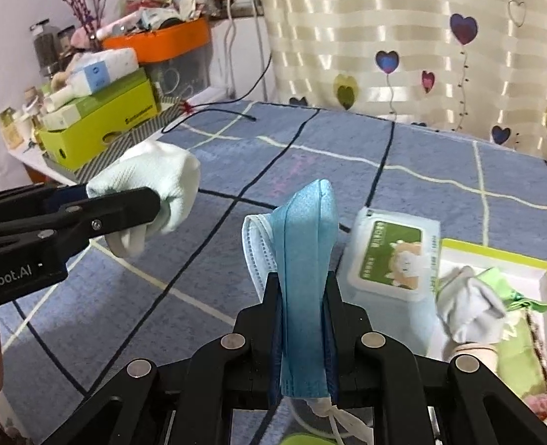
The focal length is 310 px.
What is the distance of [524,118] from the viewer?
0.455m

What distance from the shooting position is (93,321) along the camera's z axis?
30.3cm

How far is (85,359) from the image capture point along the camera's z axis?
0.267 meters

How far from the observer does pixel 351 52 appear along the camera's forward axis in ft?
1.723

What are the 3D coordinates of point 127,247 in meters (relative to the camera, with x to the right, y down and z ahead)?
(-0.077, 0.014, 0.149)

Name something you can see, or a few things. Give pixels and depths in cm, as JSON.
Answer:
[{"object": "grey sock", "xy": [472, 307], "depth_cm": 20.8}, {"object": "folded blue face mask", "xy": [307, 261], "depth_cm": 10.9}]

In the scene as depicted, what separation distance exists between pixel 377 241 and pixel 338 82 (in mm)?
449

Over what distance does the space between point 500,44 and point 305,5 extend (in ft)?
1.322

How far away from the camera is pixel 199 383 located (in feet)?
0.215

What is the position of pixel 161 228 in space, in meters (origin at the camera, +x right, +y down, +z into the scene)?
(-0.064, 0.004, 0.167)

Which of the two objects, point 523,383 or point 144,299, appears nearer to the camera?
point 523,383

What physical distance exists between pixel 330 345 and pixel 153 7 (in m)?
0.854

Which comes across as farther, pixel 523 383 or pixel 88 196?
pixel 523 383

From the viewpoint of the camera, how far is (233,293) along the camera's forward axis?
1.047 ft

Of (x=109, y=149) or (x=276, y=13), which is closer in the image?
(x=276, y=13)

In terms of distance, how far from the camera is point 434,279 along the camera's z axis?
8.93 inches

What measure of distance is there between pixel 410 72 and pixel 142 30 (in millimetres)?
623

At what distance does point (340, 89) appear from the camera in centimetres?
59.1
